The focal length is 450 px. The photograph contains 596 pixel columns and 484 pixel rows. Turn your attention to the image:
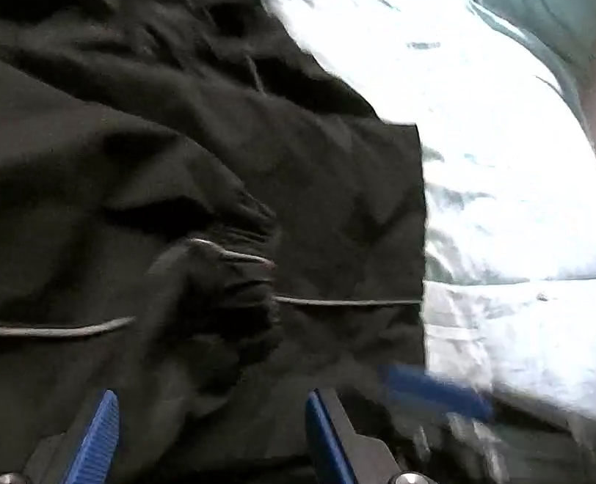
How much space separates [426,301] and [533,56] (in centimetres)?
56.8

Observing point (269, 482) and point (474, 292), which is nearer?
point (269, 482)

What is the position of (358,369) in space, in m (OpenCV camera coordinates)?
(0.040, 0.080, 0.277)

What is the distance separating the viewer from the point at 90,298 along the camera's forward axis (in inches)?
6.62

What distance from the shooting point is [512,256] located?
1.742ft

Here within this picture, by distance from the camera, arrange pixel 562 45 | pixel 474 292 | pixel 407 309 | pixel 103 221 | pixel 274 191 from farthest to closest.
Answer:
pixel 562 45 > pixel 474 292 > pixel 407 309 > pixel 274 191 > pixel 103 221

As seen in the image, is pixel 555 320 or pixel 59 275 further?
pixel 555 320

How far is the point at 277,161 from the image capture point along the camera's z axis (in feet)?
0.925

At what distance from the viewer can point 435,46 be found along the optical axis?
548 mm

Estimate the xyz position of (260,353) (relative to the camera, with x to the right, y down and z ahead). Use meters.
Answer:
(-0.019, 0.057, 0.227)

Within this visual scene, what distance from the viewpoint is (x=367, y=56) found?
1.489 ft

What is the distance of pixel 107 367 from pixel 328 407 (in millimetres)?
102

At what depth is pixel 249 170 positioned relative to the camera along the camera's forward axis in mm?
262

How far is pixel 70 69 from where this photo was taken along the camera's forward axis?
7.35 inches

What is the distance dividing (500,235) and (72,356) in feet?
1.678

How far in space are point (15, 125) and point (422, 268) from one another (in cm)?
30.4

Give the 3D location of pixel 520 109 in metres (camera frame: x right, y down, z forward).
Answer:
(0.342, -0.201, 0.605)

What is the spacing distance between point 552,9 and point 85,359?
0.930 meters

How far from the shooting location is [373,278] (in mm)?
319

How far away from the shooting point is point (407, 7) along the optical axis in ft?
1.780

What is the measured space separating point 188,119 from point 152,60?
4.1cm

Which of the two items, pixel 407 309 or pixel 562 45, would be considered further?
pixel 562 45

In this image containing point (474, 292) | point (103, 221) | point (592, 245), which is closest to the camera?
point (103, 221)
